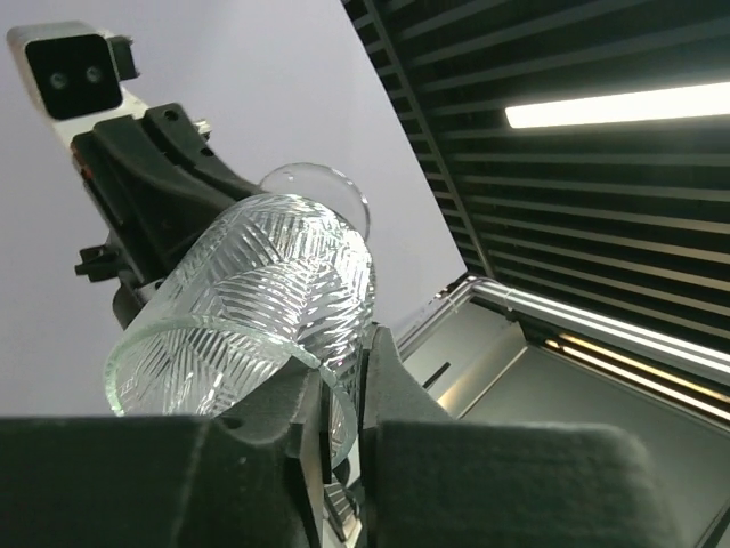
nearer item, pixel (585, 222) vs pixel (535, 363): pixel (585, 222)
deeper object, pixel (465, 131) vs pixel (89, 111): pixel (465, 131)
pixel (703, 525) camera range: 2.35 m
pixel (472, 331) distance from lens: 3.71 m
pixel (440, 393) observed depth: 3.36 m
real distance pixel (465, 131) to pixel (585, 222): 0.84 m
